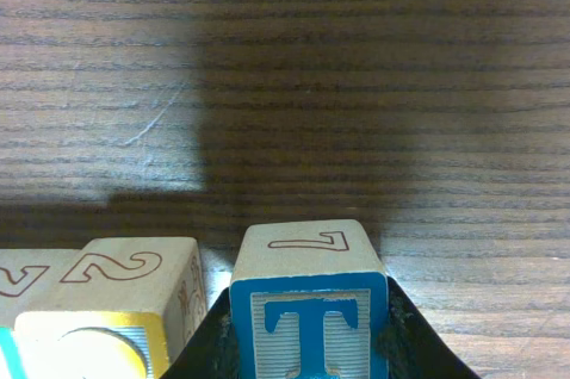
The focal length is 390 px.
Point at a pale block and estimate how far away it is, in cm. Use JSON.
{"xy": [308, 283], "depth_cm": 7.5}
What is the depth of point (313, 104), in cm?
9.1
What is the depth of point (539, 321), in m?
0.11
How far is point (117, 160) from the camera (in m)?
0.10
